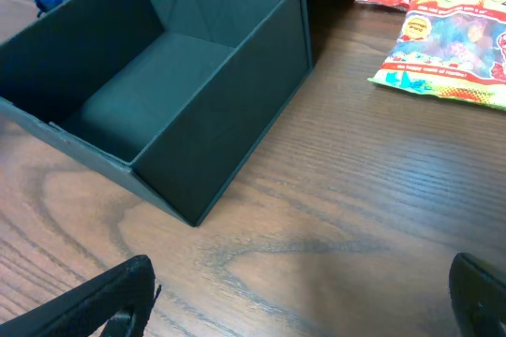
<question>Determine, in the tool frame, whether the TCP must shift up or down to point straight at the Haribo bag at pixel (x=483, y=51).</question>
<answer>up</answer>
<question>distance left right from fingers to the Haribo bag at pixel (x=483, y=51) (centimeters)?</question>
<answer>15.0 centimeters to the right</answer>
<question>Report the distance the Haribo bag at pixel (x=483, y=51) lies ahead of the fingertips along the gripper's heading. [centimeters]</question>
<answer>19.1 centimeters</answer>
